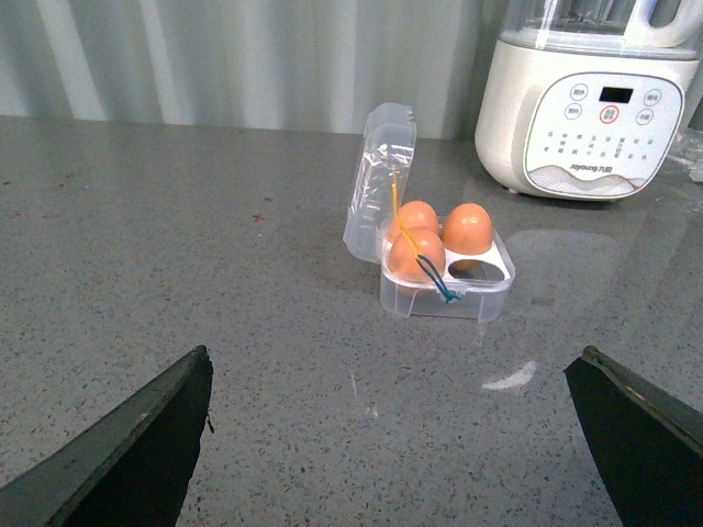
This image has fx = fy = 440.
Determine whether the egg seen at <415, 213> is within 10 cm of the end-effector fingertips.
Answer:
no
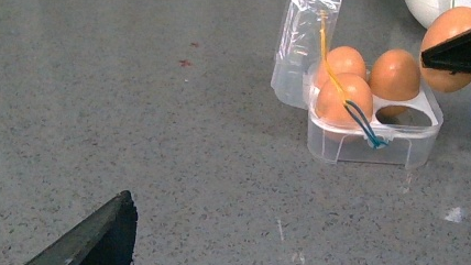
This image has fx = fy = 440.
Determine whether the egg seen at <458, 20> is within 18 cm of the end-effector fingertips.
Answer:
no
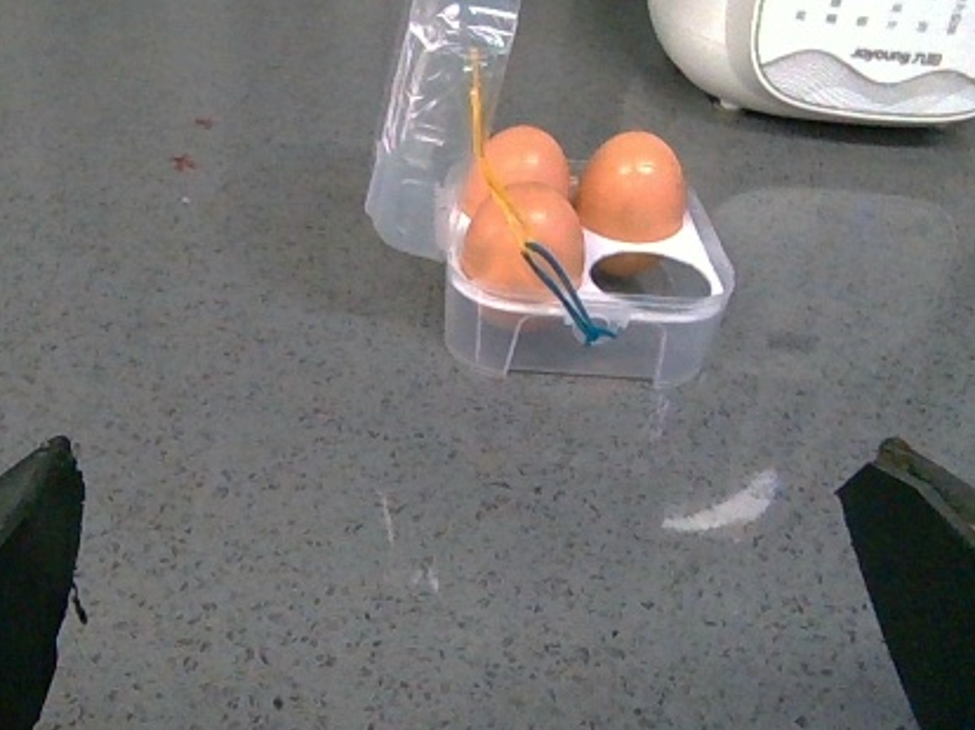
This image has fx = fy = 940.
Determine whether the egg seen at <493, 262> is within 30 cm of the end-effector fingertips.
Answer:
yes
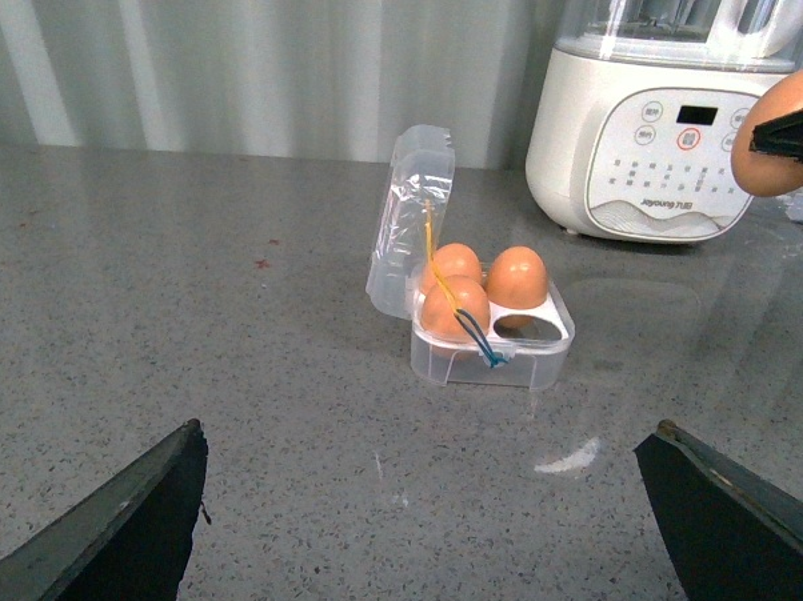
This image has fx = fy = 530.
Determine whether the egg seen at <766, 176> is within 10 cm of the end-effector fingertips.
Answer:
no
